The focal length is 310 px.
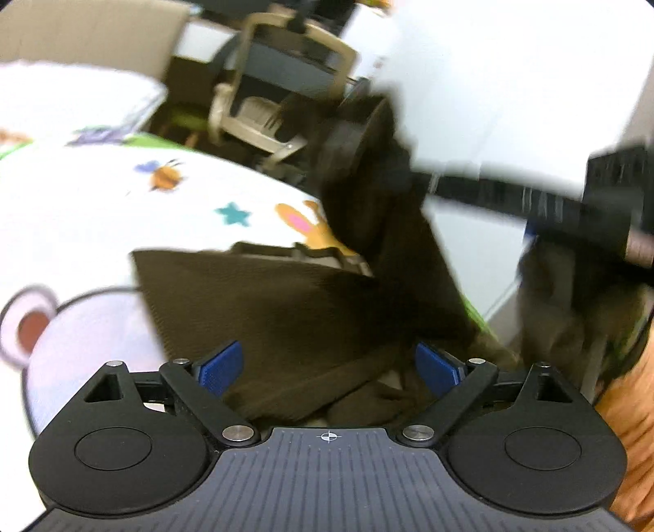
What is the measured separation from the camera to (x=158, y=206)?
28.3 cm

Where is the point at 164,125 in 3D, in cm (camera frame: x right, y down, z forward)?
(-76.5, -67.8, 117.1)

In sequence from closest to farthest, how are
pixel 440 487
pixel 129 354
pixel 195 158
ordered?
pixel 440 487, pixel 129 354, pixel 195 158

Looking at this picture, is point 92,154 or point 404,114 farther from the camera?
point 404,114

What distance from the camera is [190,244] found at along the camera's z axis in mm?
274

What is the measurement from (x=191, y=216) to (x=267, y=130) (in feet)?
2.69

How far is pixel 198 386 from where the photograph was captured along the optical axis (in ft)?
0.26

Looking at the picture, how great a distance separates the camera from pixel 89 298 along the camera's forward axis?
0.17 m

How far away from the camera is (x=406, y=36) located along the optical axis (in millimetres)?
1075

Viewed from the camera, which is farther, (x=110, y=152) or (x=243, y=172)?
(x=243, y=172)

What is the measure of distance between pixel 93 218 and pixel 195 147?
4.032 ft

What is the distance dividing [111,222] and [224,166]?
215 millimetres

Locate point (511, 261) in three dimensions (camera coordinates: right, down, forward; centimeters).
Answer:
(49.6, -2.4, 71.9)

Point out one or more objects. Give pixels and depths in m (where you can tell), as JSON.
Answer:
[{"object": "white wall", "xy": [511, 82], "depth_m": 0.693}, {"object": "cartoon-print mat", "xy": [82, 213], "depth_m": 0.217}, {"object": "beige office chair", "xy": [278, 94], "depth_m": 1.054}, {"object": "dark brown ribbed garment", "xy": [286, 311]}]

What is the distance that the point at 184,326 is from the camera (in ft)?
0.59

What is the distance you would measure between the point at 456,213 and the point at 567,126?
0.45 meters

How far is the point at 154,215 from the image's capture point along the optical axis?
272mm

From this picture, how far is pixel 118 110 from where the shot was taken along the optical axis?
1.480ft
